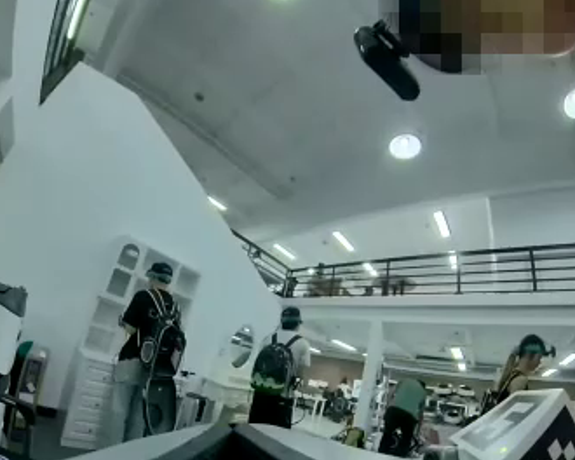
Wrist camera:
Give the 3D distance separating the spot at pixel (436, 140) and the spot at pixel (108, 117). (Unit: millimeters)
5487 millimeters
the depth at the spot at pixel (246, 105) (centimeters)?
548.6 centimeters
